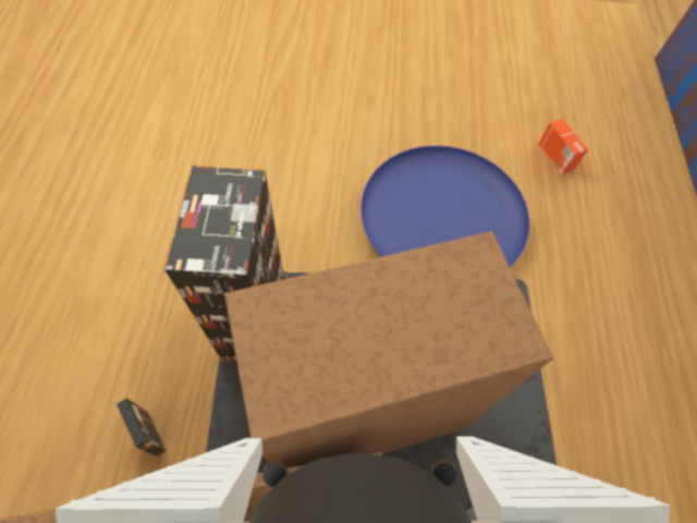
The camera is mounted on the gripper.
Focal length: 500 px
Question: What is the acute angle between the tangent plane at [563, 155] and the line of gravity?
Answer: roughly 0 deg

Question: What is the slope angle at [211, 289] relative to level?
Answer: roughly 90 deg

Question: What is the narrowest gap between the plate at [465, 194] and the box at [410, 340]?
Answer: roughly 6.3 cm

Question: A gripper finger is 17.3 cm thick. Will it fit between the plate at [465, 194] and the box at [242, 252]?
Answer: no

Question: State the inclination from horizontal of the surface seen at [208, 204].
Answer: roughly 0 deg

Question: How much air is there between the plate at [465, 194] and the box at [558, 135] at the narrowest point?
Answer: roughly 8.0 cm

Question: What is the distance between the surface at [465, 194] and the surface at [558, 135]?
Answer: roughly 14.3 cm

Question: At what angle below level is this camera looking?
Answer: roughly 62 deg

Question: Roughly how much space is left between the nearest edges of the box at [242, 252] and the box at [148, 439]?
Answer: roughly 8.5 cm

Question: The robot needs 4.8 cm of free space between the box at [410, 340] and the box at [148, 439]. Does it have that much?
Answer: yes

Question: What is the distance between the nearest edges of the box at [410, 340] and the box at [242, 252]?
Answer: roughly 2.3 cm

